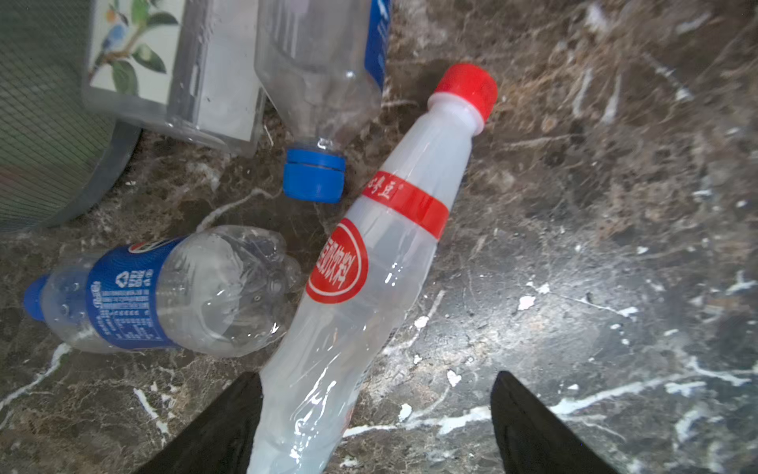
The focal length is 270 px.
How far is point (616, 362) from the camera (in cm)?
15.7
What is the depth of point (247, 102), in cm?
13.5
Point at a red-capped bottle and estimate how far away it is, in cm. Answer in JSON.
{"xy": [369, 267], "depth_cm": 11.2}
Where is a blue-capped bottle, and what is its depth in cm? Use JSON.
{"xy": [320, 82], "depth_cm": 10.9}
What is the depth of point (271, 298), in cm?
13.2
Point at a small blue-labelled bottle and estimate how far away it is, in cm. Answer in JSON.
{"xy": [164, 291], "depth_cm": 11.8}
